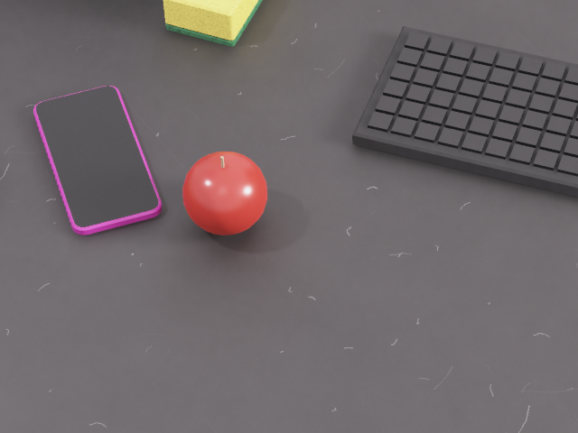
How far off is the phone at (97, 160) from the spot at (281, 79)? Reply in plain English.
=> 0.17 metres
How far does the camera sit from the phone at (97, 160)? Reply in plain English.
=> The depth is 1.63 metres.
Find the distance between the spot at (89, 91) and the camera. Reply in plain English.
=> About 1.68 metres from the camera.
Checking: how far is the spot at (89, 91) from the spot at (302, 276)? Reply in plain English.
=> 0.26 metres
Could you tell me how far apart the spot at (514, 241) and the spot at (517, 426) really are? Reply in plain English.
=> Around 0.17 metres.
